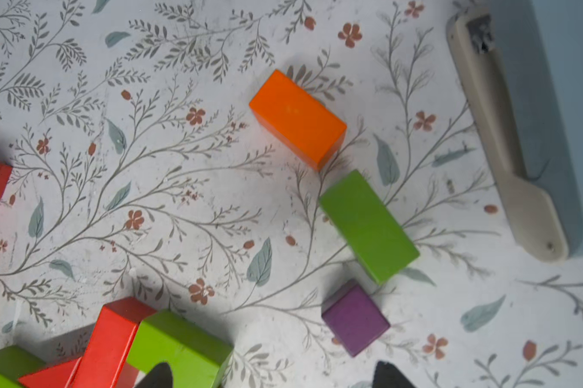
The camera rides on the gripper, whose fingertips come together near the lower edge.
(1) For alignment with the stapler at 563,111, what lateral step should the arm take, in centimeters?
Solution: Roughly 13.6 centimeters to the right.
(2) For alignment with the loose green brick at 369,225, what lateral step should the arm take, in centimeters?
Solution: Roughly 5.4 centimeters to the right.
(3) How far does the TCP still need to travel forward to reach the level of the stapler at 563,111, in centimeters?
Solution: 8.2 centimeters ahead.
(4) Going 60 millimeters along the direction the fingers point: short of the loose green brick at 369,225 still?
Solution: yes
